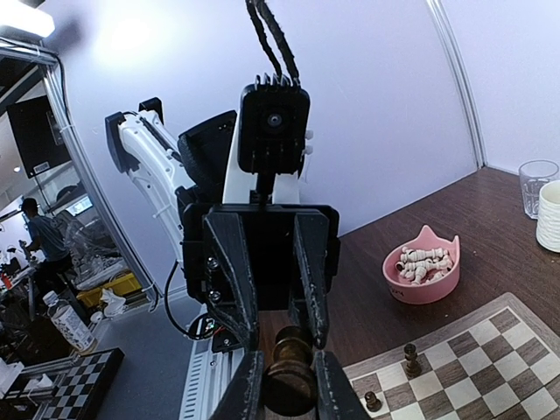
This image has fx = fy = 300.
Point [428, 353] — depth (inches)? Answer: 11.4 in, roughly.
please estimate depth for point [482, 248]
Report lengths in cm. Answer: I'd estimate 43.5 cm.
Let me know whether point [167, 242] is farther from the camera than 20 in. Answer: yes
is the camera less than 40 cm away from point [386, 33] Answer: no
